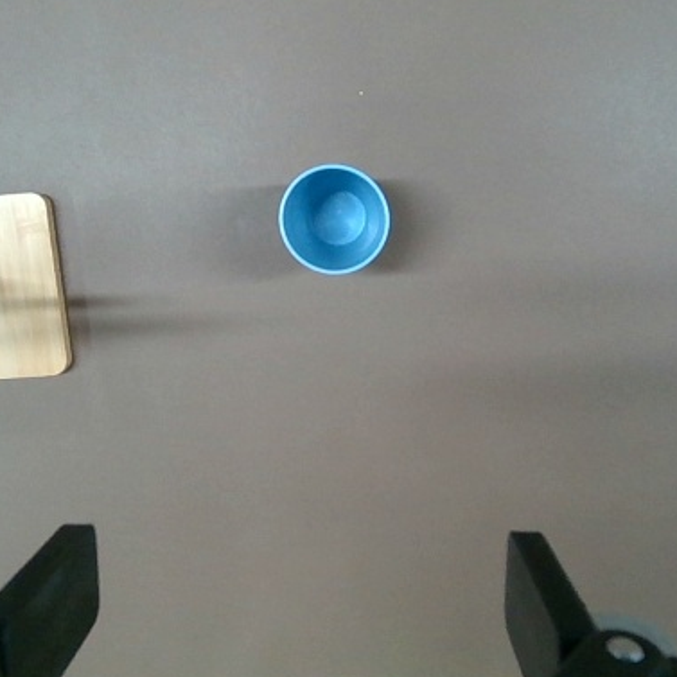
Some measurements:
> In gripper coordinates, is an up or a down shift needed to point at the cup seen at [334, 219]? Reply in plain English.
For pointing at the cup seen at [334, 219], the required vertical shift in gripper coordinates is up.
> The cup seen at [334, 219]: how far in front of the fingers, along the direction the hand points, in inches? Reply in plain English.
Moving straight along its axis, the tool tip reaches the level of the cup seen at [334, 219] after 17.3 in.
